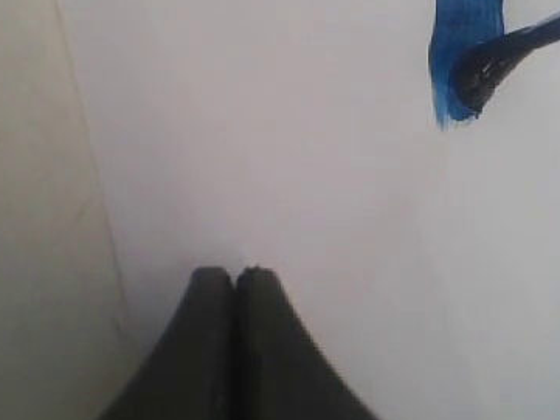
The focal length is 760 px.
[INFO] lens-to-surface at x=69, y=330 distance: 12 cm
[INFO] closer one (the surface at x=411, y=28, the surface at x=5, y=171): the surface at x=5, y=171
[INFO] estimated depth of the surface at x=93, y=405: 12 cm
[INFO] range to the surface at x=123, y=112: 13 cm
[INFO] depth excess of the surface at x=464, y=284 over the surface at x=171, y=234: 5 cm
